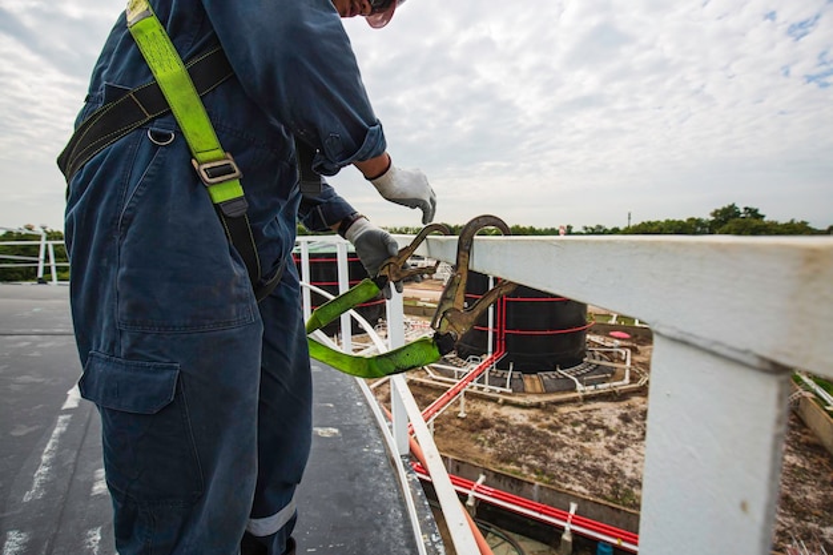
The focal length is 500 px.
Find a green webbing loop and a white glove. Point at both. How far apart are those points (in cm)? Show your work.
Green webbing loop: at (366, 364), depth ≈ 98.8 cm
White glove: at (373, 248), depth ≈ 117.0 cm
Difference in the image plane ≈ 23.8 cm
Depth difference = 117.0 - 98.8 = 18.2 cm
Straight-line distance = sqrt(difference in the image plane^2 + depth difference^2) = sqrt(23.8^2 + 18.2^2) = 30.0 cm
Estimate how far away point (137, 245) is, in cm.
70.1
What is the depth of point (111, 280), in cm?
71.7
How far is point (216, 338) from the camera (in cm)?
72.2
